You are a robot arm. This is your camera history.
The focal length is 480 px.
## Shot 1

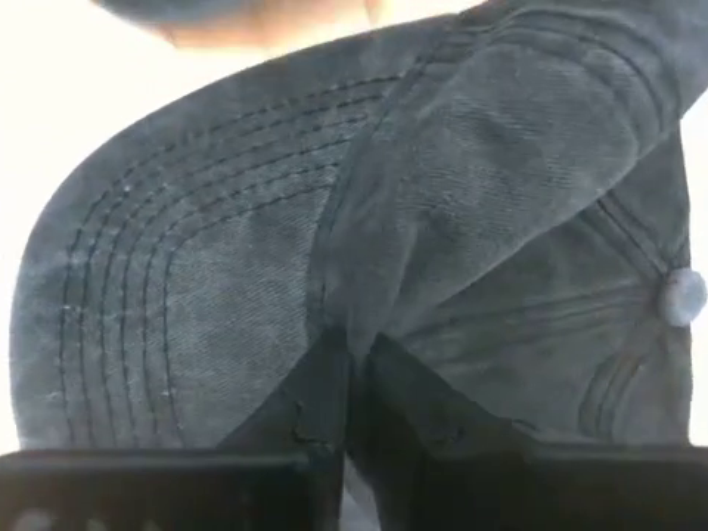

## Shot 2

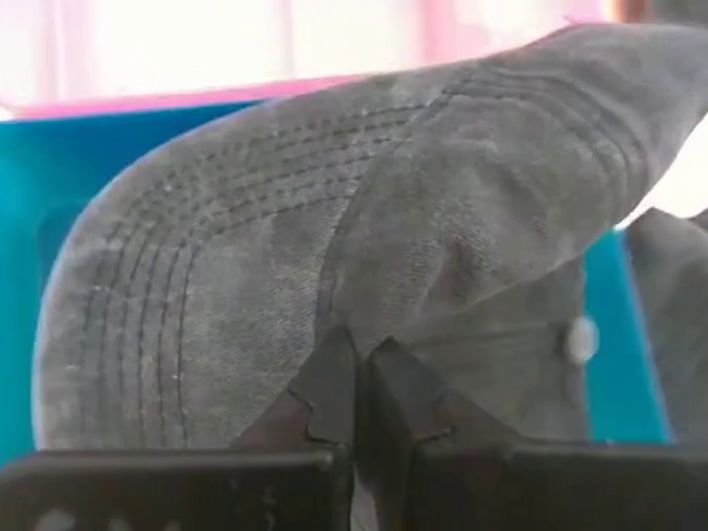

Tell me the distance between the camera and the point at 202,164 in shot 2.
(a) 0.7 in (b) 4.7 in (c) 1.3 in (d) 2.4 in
b
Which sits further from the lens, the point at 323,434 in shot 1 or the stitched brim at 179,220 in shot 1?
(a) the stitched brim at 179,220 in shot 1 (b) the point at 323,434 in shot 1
a
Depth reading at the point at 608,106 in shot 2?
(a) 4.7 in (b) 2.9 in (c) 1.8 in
a
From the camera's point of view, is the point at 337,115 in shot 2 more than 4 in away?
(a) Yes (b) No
a
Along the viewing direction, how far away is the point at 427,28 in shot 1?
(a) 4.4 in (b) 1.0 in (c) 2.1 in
a
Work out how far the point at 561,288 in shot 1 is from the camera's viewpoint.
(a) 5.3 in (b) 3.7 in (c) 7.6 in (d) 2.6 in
a
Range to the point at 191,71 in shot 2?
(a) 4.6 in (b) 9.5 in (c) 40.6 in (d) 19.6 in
b
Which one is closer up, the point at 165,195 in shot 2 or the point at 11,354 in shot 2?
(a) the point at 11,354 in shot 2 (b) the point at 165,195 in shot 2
b
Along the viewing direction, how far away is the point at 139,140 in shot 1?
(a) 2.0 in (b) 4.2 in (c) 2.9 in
b
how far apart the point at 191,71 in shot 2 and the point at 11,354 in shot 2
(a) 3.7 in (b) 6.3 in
b
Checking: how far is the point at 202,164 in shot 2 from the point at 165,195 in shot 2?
0.5 in
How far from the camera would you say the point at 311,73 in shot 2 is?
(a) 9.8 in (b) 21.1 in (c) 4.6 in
a
